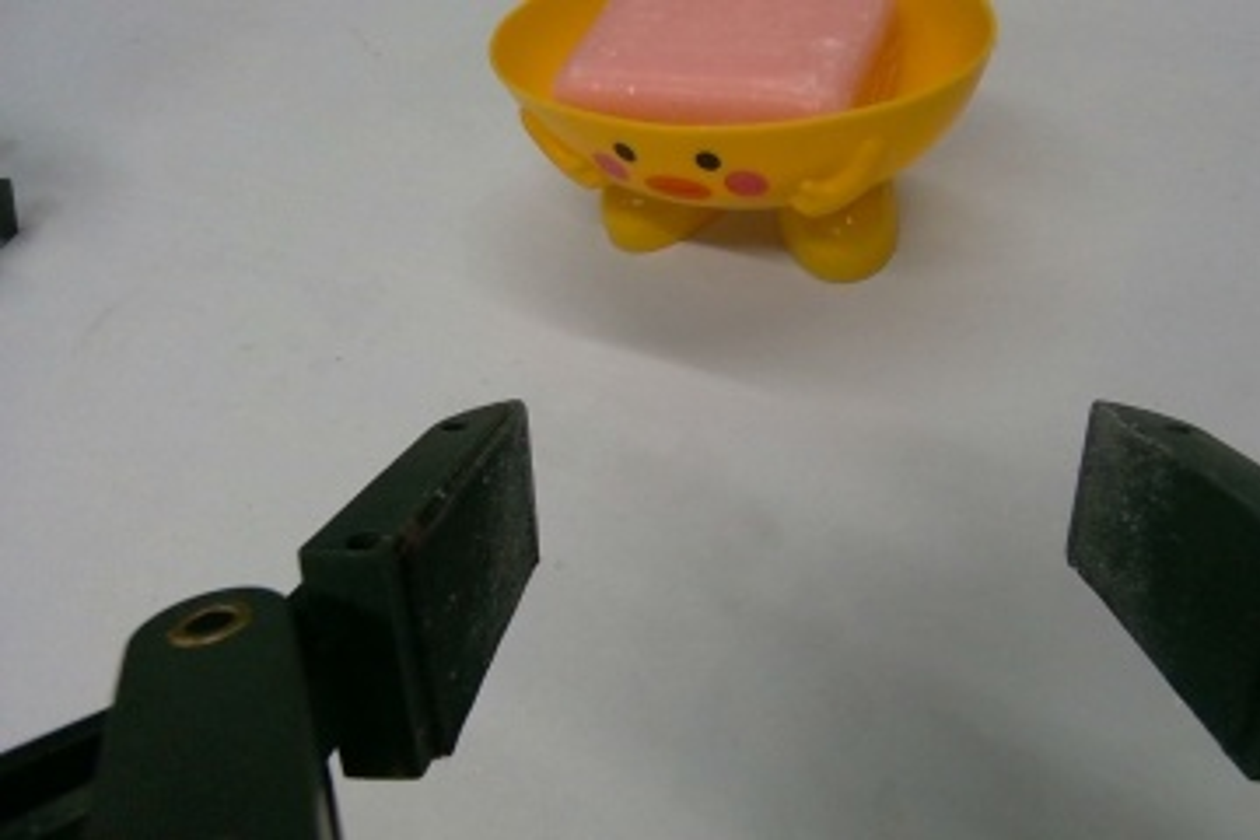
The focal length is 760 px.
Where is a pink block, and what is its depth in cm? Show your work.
Position in the image: (694, 61)
Edge pixels: (568, 61), (873, 61)
Size in pixels = 873 − 568 = 305 px
Physical size ≈ 7.3 cm
Distance from the camera = focal length × physical size / size in pixels = 760 × 7.3 / 305 = 18.2 cm
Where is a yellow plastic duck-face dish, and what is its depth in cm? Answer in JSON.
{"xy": [810, 166], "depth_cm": 16.4}
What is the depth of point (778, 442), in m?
0.183
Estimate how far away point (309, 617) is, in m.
0.067
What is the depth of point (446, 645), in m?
0.074
